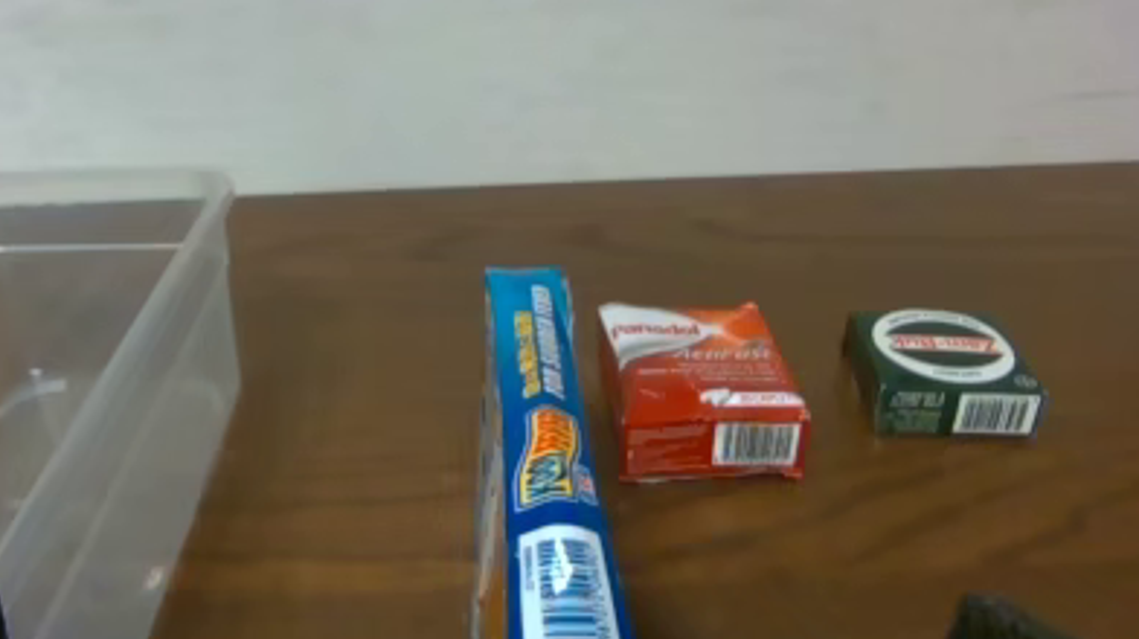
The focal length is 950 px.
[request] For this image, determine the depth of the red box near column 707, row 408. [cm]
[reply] 35.2
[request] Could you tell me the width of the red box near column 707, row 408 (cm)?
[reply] 7.0
